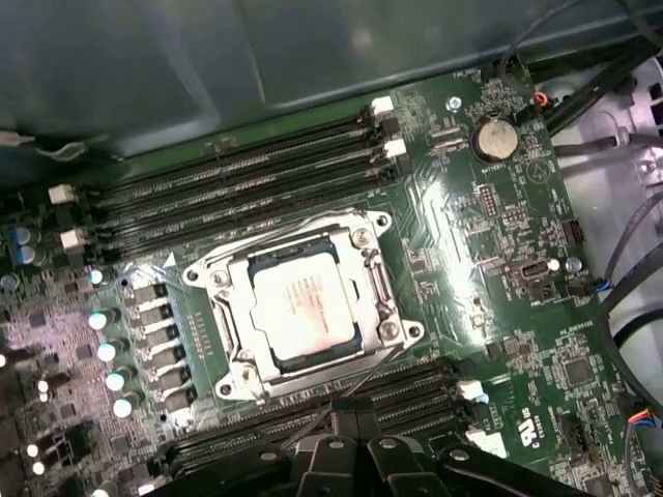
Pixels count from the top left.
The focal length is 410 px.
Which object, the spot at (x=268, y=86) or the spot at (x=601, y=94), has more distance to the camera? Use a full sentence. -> Seen from the camera, of the spot at (x=268, y=86) and the spot at (x=601, y=94) the further one is the spot at (x=601, y=94).
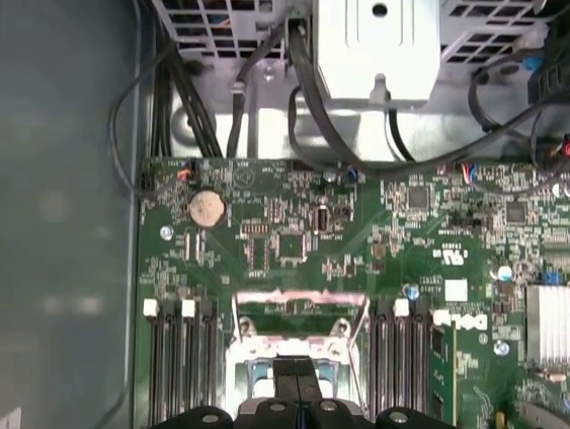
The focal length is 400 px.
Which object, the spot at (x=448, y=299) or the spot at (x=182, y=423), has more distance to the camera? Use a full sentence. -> Seen from the camera, of the spot at (x=448, y=299) and the spot at (x=182, y=423) the further one is the spot at (x=448, y=299).
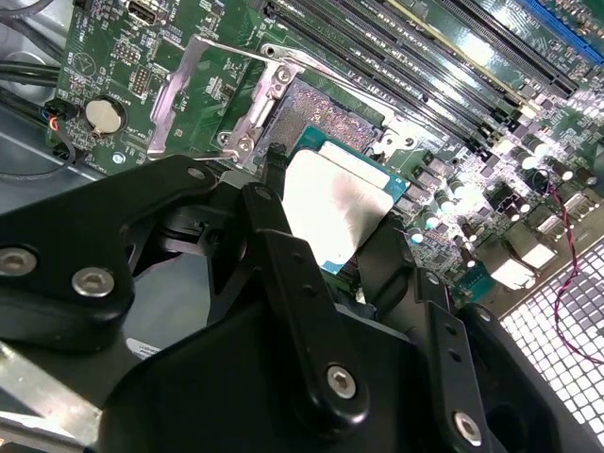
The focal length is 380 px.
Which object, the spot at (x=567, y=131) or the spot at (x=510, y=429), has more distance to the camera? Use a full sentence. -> Seen from the camera, of the spot at (x=567, y=131) and the spot at (x=510, y=429) the further one is the spot at (x=567, y=131).
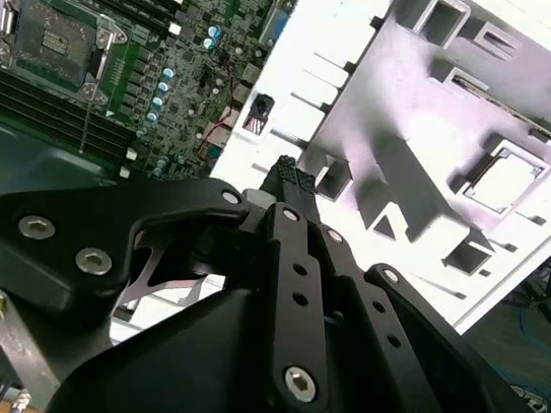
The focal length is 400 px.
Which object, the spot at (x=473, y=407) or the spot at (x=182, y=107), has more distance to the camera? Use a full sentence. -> Seen from the camera, of the spot at (x=473, y=407) and the spot at (x=182, y=107) the further one is the spot at (x=182, y=107).
